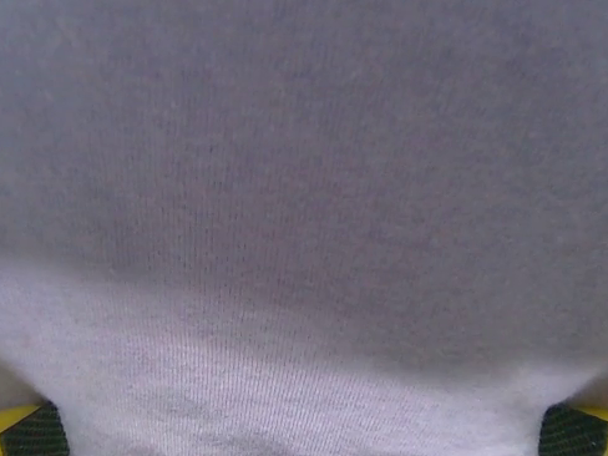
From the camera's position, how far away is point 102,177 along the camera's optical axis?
0.071 metres

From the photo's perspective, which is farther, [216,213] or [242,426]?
[242,426]

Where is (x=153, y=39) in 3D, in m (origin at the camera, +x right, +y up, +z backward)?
(-0.019, 0.024, -0.062)

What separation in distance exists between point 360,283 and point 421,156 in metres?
0.022

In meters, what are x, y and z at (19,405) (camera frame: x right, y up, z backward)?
(-0.057, -0.036, -0.095)

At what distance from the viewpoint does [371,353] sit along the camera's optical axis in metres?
0.084

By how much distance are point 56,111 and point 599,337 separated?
0.090 metres

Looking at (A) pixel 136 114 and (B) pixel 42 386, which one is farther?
(B) pixel 42 386

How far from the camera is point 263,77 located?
0.064 metres

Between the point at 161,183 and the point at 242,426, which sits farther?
the point at 242,426

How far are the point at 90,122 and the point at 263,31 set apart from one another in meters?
0.027

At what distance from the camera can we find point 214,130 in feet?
0.220

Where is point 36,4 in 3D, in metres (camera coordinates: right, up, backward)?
(-0.033, 0.028, -0.061)

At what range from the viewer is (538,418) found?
0.089m

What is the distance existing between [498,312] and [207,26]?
0.199 feet

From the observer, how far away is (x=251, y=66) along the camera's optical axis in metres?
0.063

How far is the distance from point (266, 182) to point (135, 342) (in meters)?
0.039

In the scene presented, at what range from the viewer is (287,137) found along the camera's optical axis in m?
0.067

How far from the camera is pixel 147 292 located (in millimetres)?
80

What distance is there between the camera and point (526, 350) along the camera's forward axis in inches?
3.24

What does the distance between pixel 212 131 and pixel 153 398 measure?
0.054 metres
